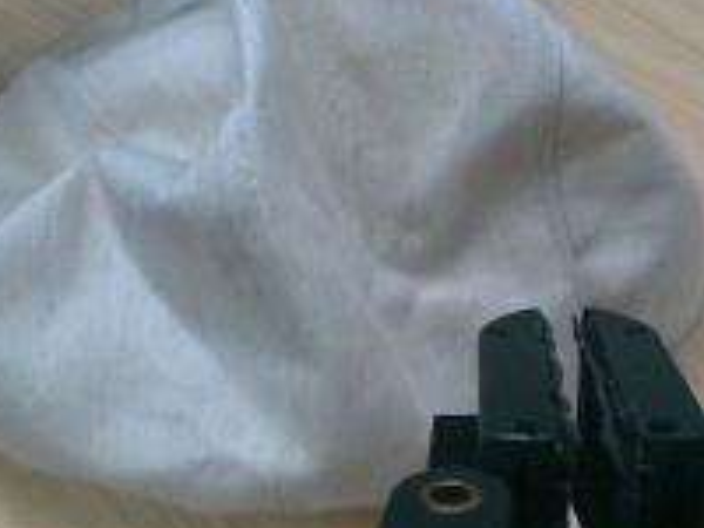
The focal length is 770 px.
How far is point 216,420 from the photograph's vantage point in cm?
15.0

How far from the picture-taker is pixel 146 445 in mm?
152

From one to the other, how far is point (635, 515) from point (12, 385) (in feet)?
0.425

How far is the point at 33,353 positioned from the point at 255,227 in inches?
2.21

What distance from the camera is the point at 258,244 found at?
0.453ft

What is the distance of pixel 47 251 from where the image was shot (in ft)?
0.538

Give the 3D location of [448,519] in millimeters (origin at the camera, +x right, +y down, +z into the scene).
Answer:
(8, 22, 64)

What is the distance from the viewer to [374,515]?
17.4cm

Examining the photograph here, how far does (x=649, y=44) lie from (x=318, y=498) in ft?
0.689

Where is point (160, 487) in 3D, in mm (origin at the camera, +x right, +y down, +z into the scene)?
(-36, 43, 152)

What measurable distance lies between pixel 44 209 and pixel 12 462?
3.12 inches

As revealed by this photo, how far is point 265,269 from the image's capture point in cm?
13.9

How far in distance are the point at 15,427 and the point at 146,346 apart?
3.3cm

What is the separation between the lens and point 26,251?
0.539 ft

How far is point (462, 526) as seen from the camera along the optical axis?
0.208 ft

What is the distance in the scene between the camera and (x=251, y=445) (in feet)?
0.481

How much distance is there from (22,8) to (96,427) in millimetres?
263

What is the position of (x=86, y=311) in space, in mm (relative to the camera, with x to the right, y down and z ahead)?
(-50, 10, 160)
